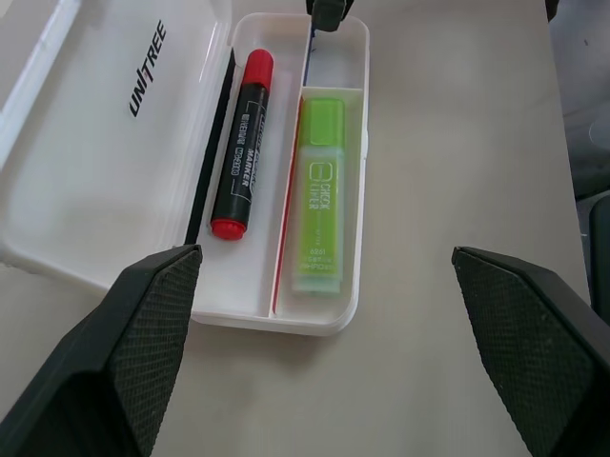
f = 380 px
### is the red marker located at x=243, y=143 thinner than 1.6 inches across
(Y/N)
Y.

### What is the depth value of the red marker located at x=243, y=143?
0.200 meters.

